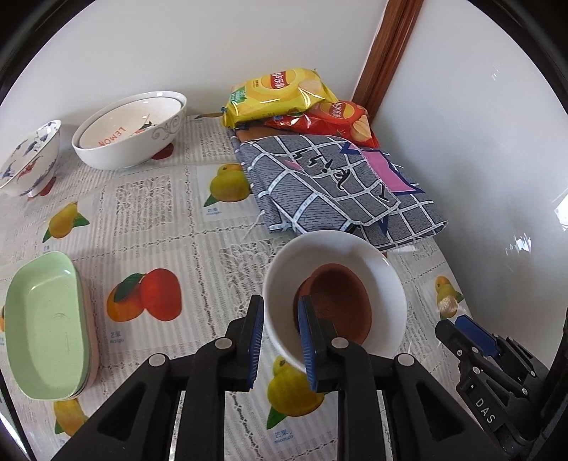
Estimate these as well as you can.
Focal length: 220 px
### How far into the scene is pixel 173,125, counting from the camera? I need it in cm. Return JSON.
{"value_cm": 23.5}

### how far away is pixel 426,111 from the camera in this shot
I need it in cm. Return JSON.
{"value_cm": 33.1}

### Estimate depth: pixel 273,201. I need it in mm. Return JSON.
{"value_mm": 223}

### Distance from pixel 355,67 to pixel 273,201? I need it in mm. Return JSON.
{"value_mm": 476}

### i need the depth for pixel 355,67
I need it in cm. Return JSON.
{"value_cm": 38.5}

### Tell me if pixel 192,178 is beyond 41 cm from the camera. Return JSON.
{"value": false}

